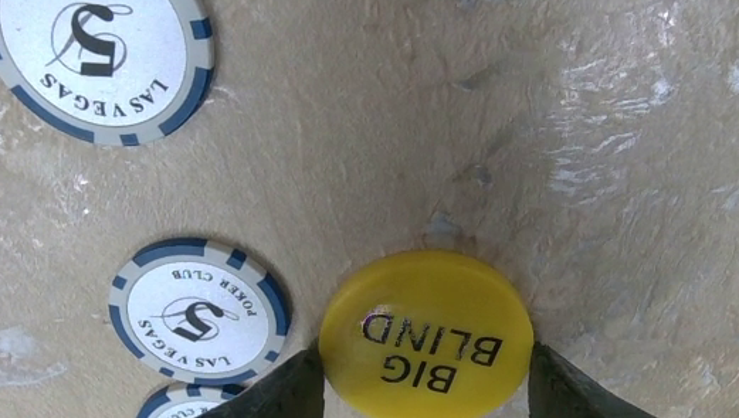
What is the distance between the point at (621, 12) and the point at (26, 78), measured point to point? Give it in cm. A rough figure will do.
11 cm.
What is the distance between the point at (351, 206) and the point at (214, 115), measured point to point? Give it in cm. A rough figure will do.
3 cm.
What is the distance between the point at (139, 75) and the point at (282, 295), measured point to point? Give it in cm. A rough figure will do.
5 cm.
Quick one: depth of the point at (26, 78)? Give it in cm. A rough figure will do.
12 cm.
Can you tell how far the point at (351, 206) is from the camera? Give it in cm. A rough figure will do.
13 cm.
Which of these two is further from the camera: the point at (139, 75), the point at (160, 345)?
The point at (160, 345).
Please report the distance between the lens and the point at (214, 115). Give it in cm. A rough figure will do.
12 cm.
